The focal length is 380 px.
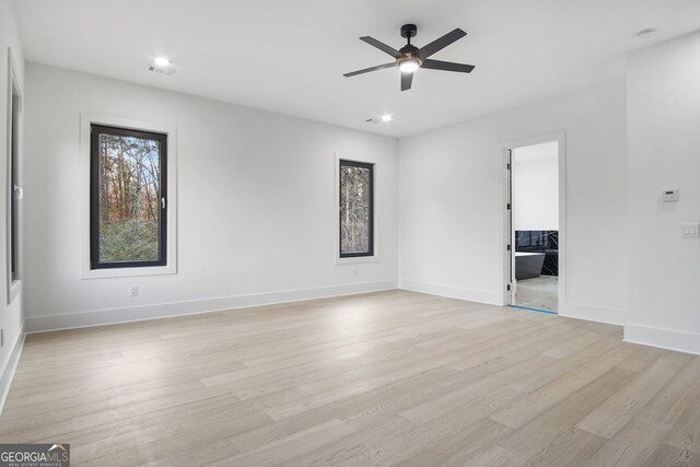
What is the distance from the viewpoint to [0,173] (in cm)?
244

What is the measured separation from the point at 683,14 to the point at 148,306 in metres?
5.87

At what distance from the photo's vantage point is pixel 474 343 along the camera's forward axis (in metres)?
3.64

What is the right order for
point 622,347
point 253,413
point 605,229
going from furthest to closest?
point 605,229 > point 622,347 > point 253,413

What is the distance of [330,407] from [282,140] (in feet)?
13.9

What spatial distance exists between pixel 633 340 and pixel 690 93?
7.53 feet

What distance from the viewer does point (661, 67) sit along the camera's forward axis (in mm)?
3520

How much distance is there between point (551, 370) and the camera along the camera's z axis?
9.73ft

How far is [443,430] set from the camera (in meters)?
2.06

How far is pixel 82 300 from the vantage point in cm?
418

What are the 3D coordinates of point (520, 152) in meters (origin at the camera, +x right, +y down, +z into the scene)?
(3.85, -1.83, 8.68)

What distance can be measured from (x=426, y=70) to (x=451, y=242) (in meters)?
2.94

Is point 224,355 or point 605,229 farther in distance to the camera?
point 605,229

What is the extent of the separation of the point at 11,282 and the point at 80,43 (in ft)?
7.25

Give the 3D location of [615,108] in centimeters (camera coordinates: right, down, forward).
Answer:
(300, -141, 434)

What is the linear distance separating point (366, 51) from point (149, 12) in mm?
1875

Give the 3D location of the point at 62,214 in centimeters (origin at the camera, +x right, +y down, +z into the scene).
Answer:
(-305, -20, 407)

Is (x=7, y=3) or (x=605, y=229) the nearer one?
(x=7, y=3)

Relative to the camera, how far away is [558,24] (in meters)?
3.19

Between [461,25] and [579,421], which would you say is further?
[461,25]

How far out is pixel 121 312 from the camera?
14.4ft

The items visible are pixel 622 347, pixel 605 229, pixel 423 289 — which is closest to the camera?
pixel 622 347

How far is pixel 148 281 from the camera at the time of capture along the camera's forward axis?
180 inches
